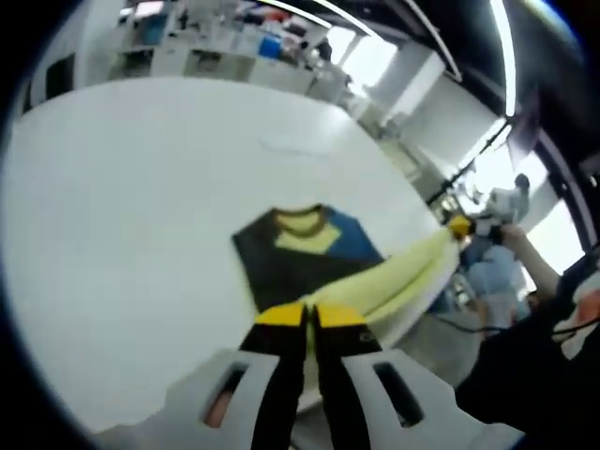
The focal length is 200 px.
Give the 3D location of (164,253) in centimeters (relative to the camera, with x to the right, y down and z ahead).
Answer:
(-22.2, 5.2, 24.8)

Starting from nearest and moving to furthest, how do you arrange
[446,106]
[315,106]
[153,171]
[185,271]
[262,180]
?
[185,271] → [153,171] → [262,180] → [315,106] → [446,106]

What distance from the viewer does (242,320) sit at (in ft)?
0.825

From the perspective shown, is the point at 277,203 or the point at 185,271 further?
the point at 277,203

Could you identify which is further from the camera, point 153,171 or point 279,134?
point 279,134

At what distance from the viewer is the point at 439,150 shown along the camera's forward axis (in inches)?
145.76

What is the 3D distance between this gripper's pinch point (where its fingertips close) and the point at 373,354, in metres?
0.069

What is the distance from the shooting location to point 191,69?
8.032 ft

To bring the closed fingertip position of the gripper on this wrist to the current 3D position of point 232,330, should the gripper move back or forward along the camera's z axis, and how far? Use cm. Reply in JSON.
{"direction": "forward", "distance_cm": 11.1}

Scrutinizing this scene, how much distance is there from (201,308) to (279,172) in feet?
1.195

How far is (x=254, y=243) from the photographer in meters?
0.332

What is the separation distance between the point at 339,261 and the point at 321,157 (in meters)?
0.383

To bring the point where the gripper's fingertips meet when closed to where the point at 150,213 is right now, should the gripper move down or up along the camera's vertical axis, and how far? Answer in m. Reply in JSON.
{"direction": "up", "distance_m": 0.062}

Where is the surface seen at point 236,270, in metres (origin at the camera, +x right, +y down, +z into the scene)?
(-0.112, 0.080, 0.295)

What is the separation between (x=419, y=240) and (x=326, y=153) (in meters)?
0.451

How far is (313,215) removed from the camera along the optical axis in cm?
44.4

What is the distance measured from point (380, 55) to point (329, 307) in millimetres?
5575

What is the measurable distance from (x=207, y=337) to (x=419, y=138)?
519.6cm

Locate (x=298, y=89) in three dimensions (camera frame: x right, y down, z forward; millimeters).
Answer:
(-118, -1679, 2182)

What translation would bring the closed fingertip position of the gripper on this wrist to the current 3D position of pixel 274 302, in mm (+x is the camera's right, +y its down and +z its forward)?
(-48, 75, 158)

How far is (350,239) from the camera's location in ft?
1.454

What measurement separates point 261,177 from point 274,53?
2.274 meters

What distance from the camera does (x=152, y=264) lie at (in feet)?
0.746

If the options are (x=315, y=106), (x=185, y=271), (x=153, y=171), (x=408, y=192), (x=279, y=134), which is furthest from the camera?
(x=315, y=106)

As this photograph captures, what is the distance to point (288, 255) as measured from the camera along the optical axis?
1.140 feet

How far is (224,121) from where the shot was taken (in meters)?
0.527
